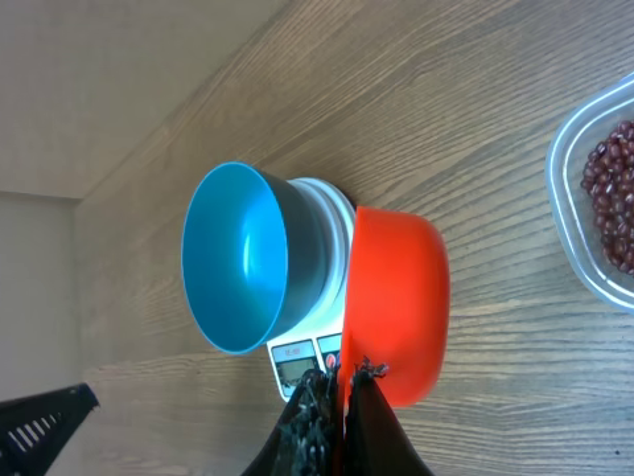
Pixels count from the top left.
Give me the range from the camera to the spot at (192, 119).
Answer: I'd say 25.6 inches.
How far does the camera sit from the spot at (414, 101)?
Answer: The camera is 14.4 inches from the spot at (414, 101).
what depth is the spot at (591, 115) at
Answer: Roughly 8.1 inches from the viewpoint.
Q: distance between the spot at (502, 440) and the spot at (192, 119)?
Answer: 22.5 inches
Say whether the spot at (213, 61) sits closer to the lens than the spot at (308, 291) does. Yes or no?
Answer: No
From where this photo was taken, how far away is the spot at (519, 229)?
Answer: Roughly 11.8 inches.
